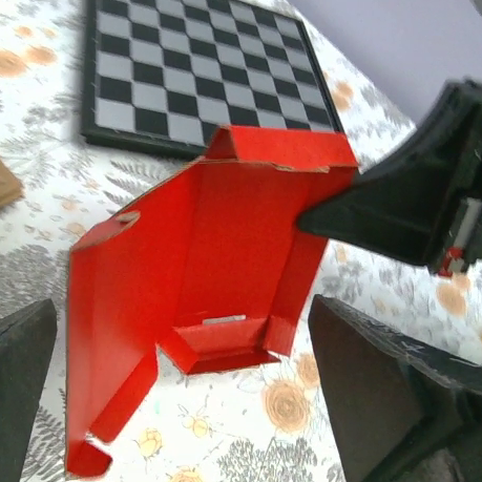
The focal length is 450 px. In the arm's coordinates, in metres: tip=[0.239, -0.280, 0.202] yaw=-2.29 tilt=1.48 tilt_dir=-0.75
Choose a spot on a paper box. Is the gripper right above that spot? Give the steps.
Paper box: at (194, 267)
Going straight down, the gripper lands at: (93, 422)
Gap right in the image ≈ 0.045 m
Gap up in the image ≈ 0.088 m
Image right, in the arm's axes = (cos(yaw), sin(yaw)) = (cos(-2.29), sin(-2.29)) = (-0.659, -0.752)
Image up, in the arm's axes = (-sin(yaw), cos(yaw)) = (0.752, -0.659)
Move = gap right · image right + gap up · image up = 0.045 · (-0.659, -0.752) + 0.088 · (0.752, -0.659) = (0.037, -0.092) m
New position = tip + move = (0.239, -0.280) + (0.037, -0.092) = (0.276, -0.372) m
Distance to move = √(0.037² + (-0.092)²) = 0.099 m
Lined up (within 0.02 m)? 0.099 ≥ 0.02, so no
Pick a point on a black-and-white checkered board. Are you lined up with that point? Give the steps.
Black-and-white checkered board: at (201, 61)
Going straight down, the gripper lands at: (93, 422)
Gap right in the image ≈ 0.073 m
Gap up in the image ≈ 0.408 m
Image right, in the arm's axes = (cos(yaw), sin(yaw)) = (cos(-2.29), sin(-2.29)) = (-0.659, -0.752)
Image up, in the arm's axes = (-sin(yaw), cos(yaw)) = (0.752, -0.659)
Move = gap right · image right + gap up · image up = 0.073 · (-0.659, -0.752) + 0.408 · (0.752, -0.659) = (0.259, -0.324) m
New position = tip + move = (0.239, -0.280) + (0.259, -0.324) = (0.498, -0.604) m
Distance to move = √(0.259² + (-0.324)²) = 0.415 m
Lined up (within 0.02 m)? 0.415 ≥ 0.02, so no
